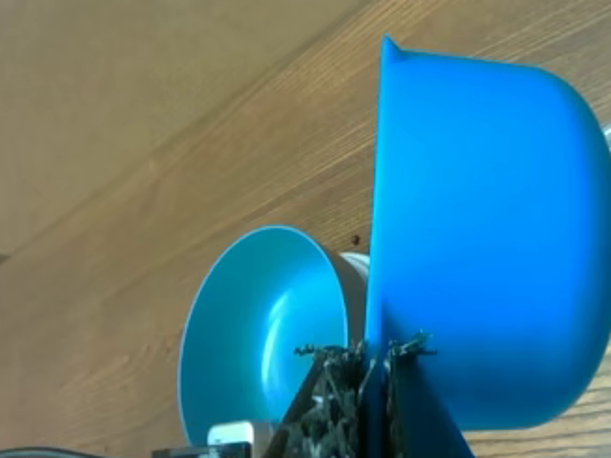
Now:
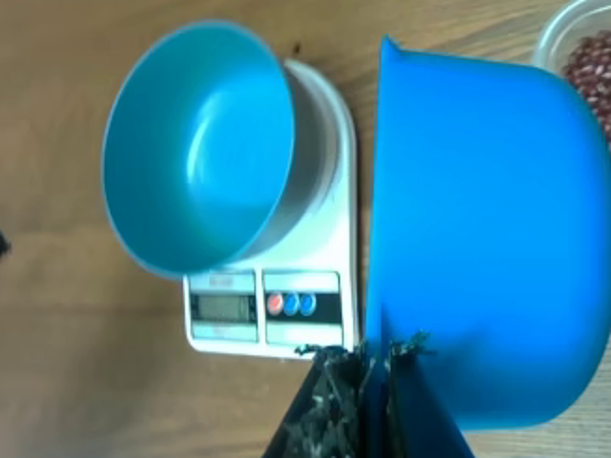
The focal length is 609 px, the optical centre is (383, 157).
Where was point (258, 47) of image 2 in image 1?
[309, 242]
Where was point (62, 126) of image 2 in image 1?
[156, 351]
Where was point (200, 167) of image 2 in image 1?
[273, 366]
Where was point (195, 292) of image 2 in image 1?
out of view
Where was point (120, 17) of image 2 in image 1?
[201, 239]
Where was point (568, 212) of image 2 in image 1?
[479, 322]
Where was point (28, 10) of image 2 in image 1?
[127, 247]
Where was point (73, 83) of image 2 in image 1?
[164, 308]
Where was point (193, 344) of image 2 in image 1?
out of view
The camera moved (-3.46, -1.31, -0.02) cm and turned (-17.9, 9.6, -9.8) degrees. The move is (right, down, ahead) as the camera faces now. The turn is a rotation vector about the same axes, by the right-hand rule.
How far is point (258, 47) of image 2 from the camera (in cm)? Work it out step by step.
In image 1: (309, 242)
Lens distortion: small
Corrected for the turn = (309, 242) rotated by (17.9, -9.6, 9.8) degrees = (203, 26)
Disparity in x = 203 - 258 = -55 px
Pixels from centre = 203 - 383 = -180 px
Depth = (focal length × move right - pixels from centre × move ahead) / disparity = (609 × (-3.46) - (-180) × (-0.02)) / (-55) = (-2107.14 - 3.6) / (-55) = -2110.74 / (-55) = 38.4 cm
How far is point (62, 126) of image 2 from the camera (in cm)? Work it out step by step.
In image 1: (156, 351)
Lens distortion: small
Corrected for the turn = (156, 351) rotated by (17.9, -9.6, 9.8) degrees = (27, 111)
Disparity in x = 27 - 62 = -35 px
Pixels from centre = 27 - 383 = -356 px
Depth = (focal length × move right - pixels from centre × move ahead) / disparity = (609 × (-3.46) - (-356) × (-0.02)) / (-35) = (-2107.14 - 7.12) / (-35) = -2114.26 / (-35) = 60.4 cm
